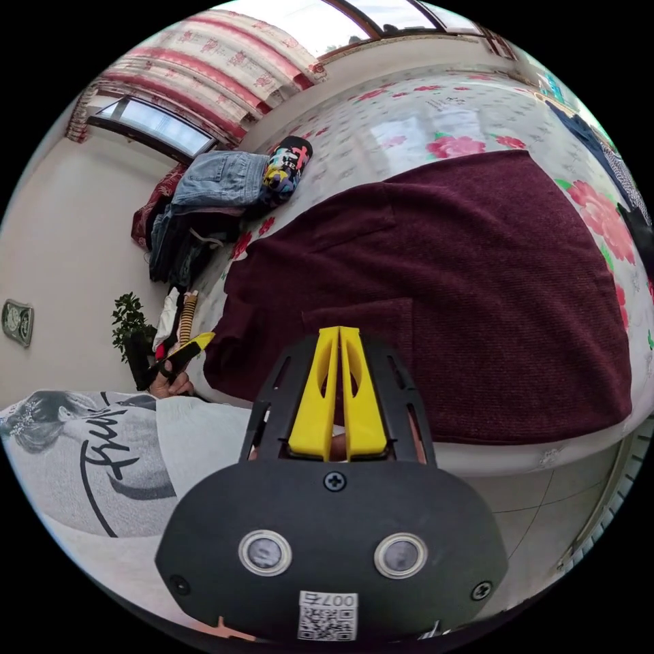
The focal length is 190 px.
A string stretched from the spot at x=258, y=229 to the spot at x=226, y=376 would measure 61.7 cm.
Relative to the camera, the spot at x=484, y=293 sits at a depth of 22.6 cm.
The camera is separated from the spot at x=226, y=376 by 51.2 cm.
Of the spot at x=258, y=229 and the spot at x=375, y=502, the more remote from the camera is the spot at x=258, y=229.
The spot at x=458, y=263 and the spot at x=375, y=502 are 33.2 cm apart.
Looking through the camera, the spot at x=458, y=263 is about 25.5 cm away.
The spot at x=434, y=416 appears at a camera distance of 21.9 cm.
